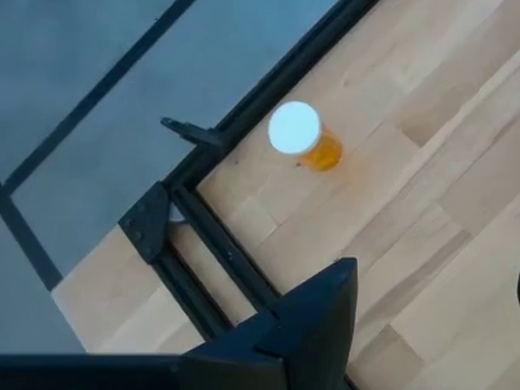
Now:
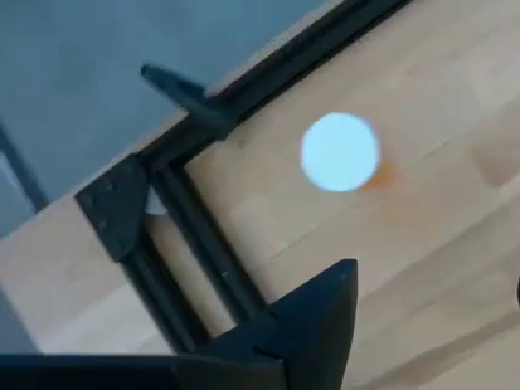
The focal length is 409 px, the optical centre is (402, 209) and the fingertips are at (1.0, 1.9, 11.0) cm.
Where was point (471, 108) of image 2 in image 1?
[393, 96]
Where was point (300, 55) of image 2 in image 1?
[268, 89]
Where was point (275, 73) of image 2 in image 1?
[252, 106]
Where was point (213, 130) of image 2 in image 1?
[214, 149]
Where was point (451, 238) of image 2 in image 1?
[396, 190]
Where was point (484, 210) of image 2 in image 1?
[417, 164]
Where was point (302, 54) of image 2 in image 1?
[270, 88]
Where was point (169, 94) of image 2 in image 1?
[181, 130]
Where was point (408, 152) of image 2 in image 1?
[355, 137]
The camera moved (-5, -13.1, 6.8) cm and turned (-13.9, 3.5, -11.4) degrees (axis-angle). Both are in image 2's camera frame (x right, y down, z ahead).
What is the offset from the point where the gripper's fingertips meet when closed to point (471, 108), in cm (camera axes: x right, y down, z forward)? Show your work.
In image 1: (393, 96)
Lens distortion: small
With the camera's turn undone = (393, 96) rotated by (13.9, -3.5, 11.4) degrees = (401, -23)
Parallax in y = -23 - 108 = -131 px
Pixels from centre = -23 - 209 = -232 px
Depth = (focal length * move down - pixels from centre * move ahead) / parallax = (409 * (-13.1) - (-232) * 6.8) / (-131) = (-5357.9 - (-1577.6)) / (-131) = -3780.3 / (-131) = 28.9 cm
Right of the camera = (x - centre x) * depth / focal length = (471 - 402) * 28.9 / 409 = 4.9 cm
Down from the camera = (y - centre y) * depth / focal length = (108 - 209) * 28.9 / 409 = -7.1 cm
Offset = (right, down, depth) - fingertips = (4.9, -7.1, 28.9) - (1.0, 1.9, 11.0) = (3.9, -9.0, 17.9) cm
Would the fingertips close on that exact spot? no
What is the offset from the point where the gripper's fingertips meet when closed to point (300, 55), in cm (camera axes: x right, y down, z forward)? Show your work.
In image 1: (268, 89)
Lens distortion: small
With the camera's turn undone = (268, 89) rotated by (13.9, -3.5, 11.4) degrees = (263, -65)
Parallax in y = -65 - 55 = -120 px
Pixels from centre = -65 - 209 = -274 px
Depth = (focal length * move down - pixels from centre * move ahead) / parallax = (409 * (-13.1) - (-274) * 6.8) / (-120) = (-5357.9 - (-1863.2)) / (-120) = -3494.7 / (-120) = 29.1 cm
Right of the camera ~ -7.4 cm
Down from the camera ~ -11.1 cm
Offset = (right, down, depth) - fingertips = (-7.4, -11.1, 29.1) - (1.0, 1.9, 11.0) = (-8.4, -13.0, 18.1) cm
Would the fingertips close on that exact spot? no
